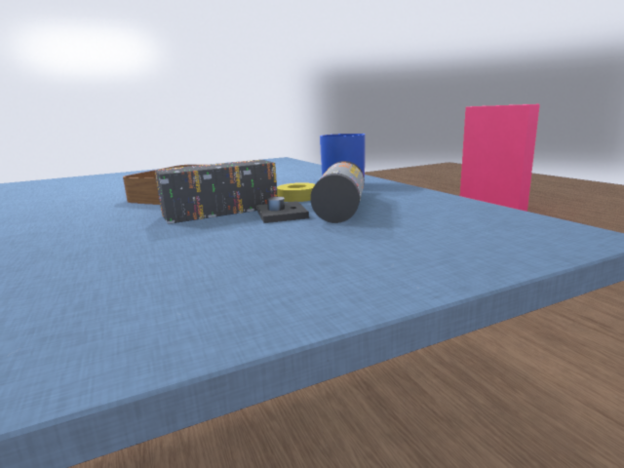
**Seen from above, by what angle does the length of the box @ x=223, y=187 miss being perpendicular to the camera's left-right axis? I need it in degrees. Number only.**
64

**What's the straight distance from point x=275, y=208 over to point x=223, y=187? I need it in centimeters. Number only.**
8.1

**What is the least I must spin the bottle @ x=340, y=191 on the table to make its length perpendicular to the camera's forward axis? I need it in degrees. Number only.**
80

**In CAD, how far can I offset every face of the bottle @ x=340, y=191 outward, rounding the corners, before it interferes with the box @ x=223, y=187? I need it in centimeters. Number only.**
6.5

